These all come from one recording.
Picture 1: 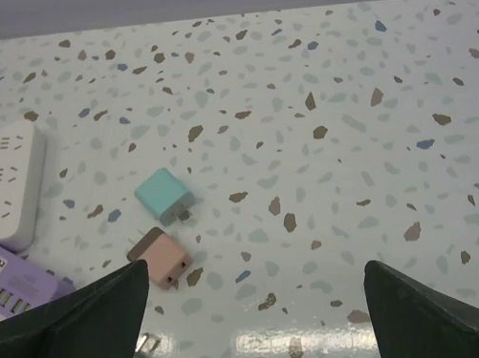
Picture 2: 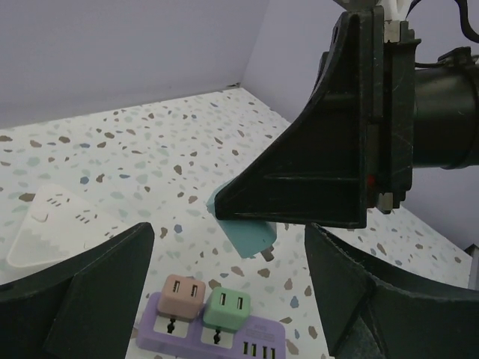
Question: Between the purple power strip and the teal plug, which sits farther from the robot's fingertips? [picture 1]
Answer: The purple power strip.

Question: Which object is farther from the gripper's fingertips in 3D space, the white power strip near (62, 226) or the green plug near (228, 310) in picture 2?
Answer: The white power strip.

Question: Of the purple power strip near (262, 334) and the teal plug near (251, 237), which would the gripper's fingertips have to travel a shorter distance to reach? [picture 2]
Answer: The teal plug.

